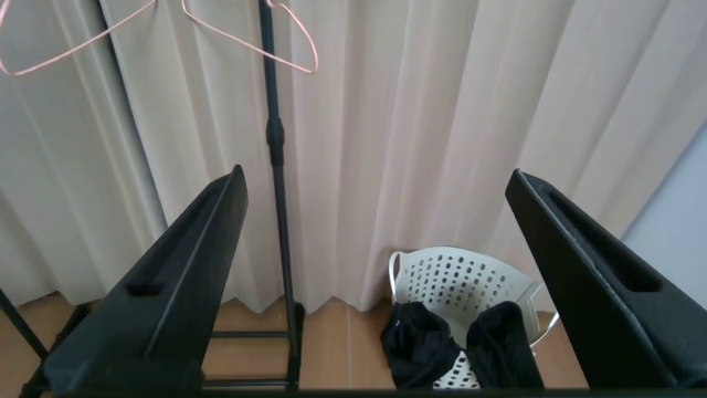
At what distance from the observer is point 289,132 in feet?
2.853

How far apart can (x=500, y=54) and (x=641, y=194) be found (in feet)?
2.079

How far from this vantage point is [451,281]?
4.111 ft

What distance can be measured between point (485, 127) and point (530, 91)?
4.96 inches

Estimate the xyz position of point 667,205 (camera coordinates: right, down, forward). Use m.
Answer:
(0.871, 0.017, 0.976)

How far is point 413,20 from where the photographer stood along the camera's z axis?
0.719 meters

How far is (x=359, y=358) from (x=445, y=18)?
1.033m

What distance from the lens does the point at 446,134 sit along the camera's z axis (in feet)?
2.941

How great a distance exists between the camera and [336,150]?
0.984m

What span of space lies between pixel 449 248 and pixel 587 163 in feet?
1.519

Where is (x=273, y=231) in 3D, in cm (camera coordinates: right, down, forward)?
(-24.4, 10.3, 114.6)

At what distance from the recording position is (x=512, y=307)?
36.88 inches

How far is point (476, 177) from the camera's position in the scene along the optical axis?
3.275 feet

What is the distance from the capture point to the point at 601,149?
91.1 centimetres

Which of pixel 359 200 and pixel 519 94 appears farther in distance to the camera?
pixel 359 200

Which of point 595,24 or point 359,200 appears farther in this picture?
point 359,200

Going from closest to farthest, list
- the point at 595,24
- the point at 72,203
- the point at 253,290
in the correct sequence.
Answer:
the point at 595,24, the point at 72,203, the point at 253,290

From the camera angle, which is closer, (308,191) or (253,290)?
(308,191)

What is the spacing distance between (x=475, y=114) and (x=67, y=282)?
139.4 centimetres

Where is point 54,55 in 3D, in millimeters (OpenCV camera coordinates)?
(-650, -315, 785)

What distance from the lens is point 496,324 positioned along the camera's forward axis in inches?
36.27

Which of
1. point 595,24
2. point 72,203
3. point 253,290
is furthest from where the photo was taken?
point 253,290

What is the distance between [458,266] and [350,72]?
2.427 ft
